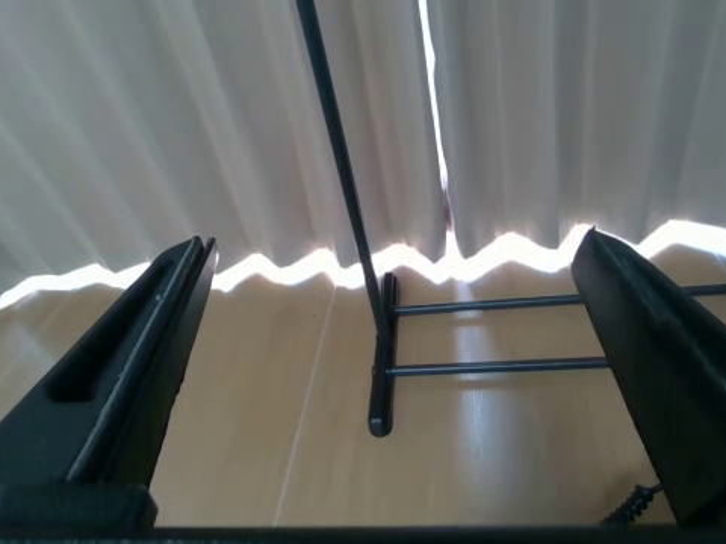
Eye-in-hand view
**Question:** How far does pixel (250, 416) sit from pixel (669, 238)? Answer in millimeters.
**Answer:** Somewhere around 973 millimeters.

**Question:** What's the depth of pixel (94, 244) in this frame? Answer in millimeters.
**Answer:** Maybe 1371 millimeters.

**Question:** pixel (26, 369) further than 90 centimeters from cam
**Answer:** Yes

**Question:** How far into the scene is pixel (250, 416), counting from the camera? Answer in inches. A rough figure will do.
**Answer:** I'd estimate 40 inches.

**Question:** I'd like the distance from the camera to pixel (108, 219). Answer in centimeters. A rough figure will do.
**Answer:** The depth is 130 centimeters.

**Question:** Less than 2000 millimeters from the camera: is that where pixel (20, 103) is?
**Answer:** Yes

